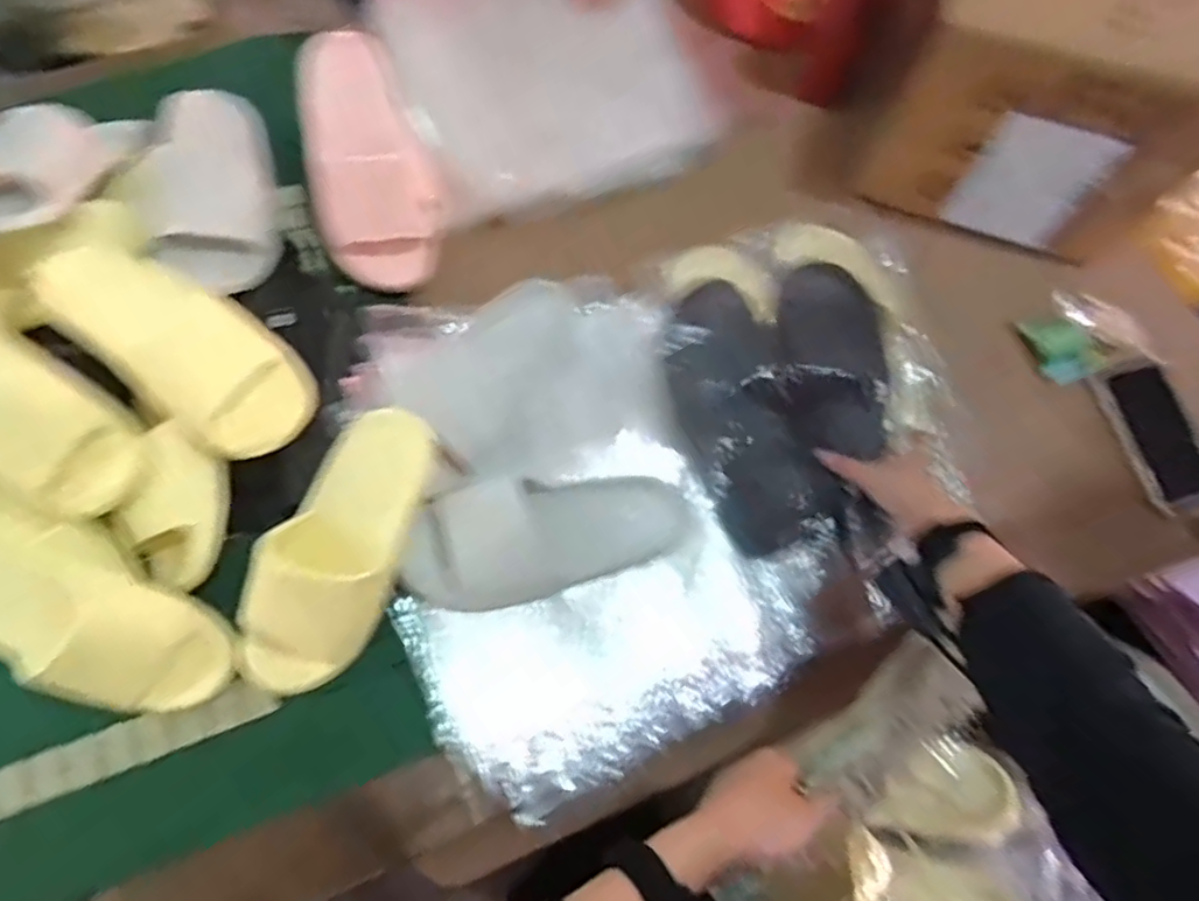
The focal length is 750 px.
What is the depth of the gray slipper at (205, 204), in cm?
75.3
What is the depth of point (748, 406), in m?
0.653
